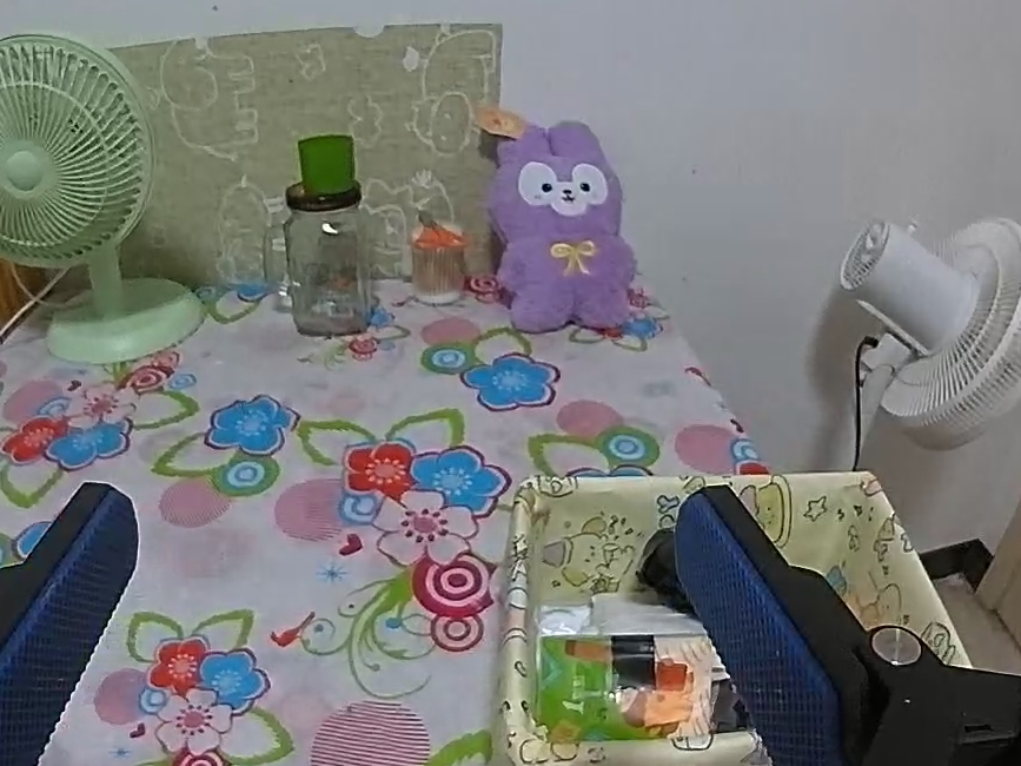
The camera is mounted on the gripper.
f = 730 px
Query: If I exchange the positions of the purple plush toy at (570, 265) and the green desk fan at (40, 153), which way does the green desk fan at (40, 153) travel in this photo, right or left?
Result: right
Query: Would a hand coming straight in from the left edge of the frame pass the green desk fan at (40, 153)'s horizontal position before reaching the white floor fan at (969, 312)'s?
Result: yes
Query: Dragging the white floor fan at (969, 312) to the left in the image: toward the centre or away from the centre?
Result: toward the centre
